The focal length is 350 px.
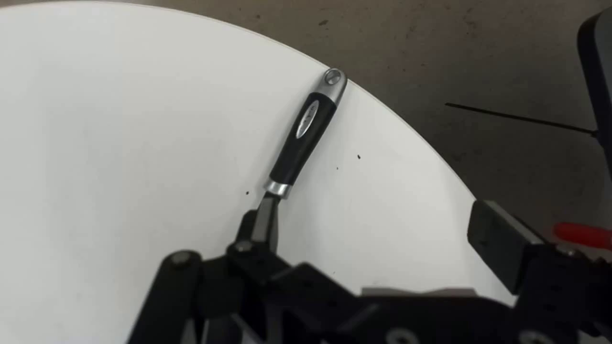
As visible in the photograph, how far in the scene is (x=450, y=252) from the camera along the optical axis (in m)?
0.34

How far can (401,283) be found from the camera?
0.34 m

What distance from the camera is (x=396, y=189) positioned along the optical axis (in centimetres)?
33.8

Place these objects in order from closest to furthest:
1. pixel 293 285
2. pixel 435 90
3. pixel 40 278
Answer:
pixel 293 285 < pixel 40 278 < pixel 435 90

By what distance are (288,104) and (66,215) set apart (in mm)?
234

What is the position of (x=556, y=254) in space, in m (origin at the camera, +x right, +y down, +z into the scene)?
(0.082, 0.027, 0.115)

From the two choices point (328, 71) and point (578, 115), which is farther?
point (578, 115)

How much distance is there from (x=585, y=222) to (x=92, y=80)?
1349 mm

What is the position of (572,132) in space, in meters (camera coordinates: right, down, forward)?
(0.845, -0.125, 1.113)

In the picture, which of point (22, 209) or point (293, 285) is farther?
point (22, 209)

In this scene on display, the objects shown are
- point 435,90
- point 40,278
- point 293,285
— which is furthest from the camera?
point 435,90

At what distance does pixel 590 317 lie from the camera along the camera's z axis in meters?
0.12

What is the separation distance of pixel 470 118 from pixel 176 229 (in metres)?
1.02

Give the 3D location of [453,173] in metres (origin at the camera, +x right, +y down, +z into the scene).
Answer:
(0.143, 0.002, 0.341)

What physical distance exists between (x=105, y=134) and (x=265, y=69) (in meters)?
0.16

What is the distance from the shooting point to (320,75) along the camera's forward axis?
0.34 m

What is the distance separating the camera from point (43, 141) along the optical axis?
333mm

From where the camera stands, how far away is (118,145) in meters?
0.33

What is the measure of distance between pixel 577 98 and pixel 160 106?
50.37 inches

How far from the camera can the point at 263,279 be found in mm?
100

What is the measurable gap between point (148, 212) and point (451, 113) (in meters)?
1.00

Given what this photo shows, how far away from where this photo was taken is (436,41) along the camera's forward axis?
110.6 centimetres

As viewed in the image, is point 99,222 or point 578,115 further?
point 578,115
